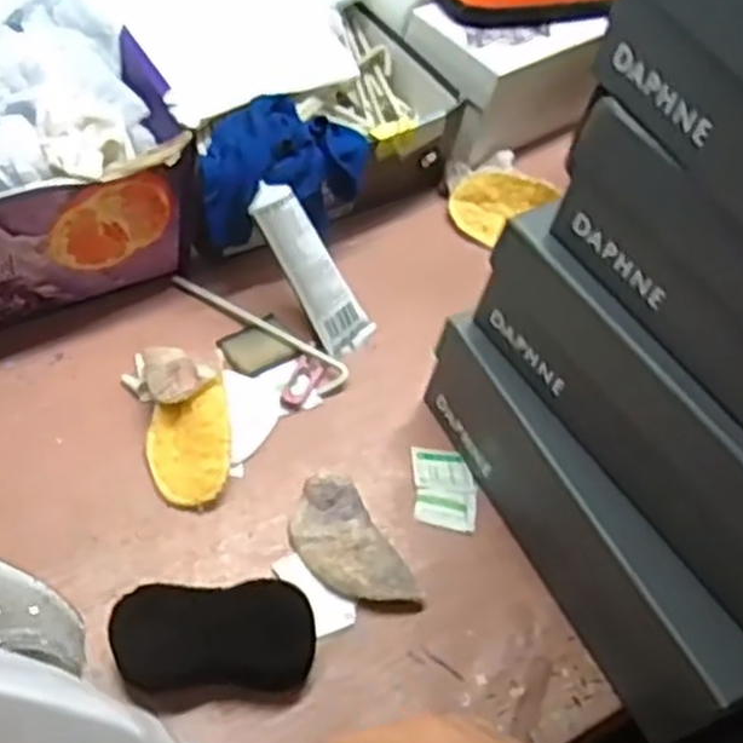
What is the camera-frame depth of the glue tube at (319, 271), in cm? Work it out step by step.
Edges: (257, 189), (357, 350)
Physical size across the view ≈ 15.2 cm
Size in pixels = √((357 - 257)² + (350 - 189)²) = 190 px
Focal length ≈ 930 px
Depth = focal length · physical size / size in pixels = 930 · 15.2 / 190 = 74.4 cm
